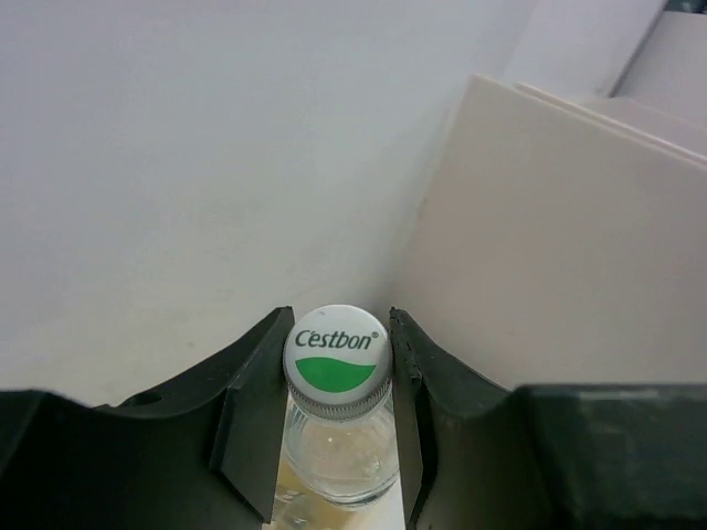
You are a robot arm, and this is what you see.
In this image, which is closer: pixel (544, 19) or pixel (563, 91)?
Answer:
Pixel (544, 19)
What's the camera depth reading for the bin wall at (574, 244)?
Answer:
74.7cm
